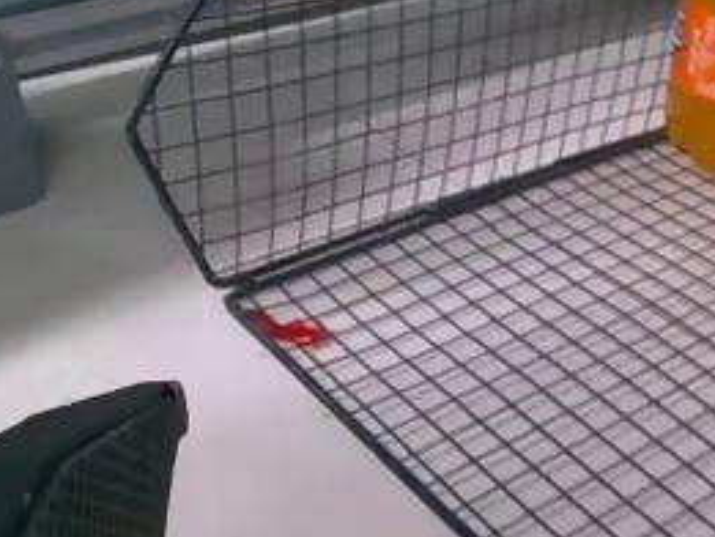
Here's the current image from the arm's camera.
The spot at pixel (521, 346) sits 349 millimeters from the camera.
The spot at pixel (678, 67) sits 439 millimeters from the camera.
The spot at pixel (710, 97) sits 426 millimeters from the camera.
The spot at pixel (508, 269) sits 388 millimeters from the camera.
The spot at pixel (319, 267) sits 387 millimeters from the camera.
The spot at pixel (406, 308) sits 367 millimeters from the camera.
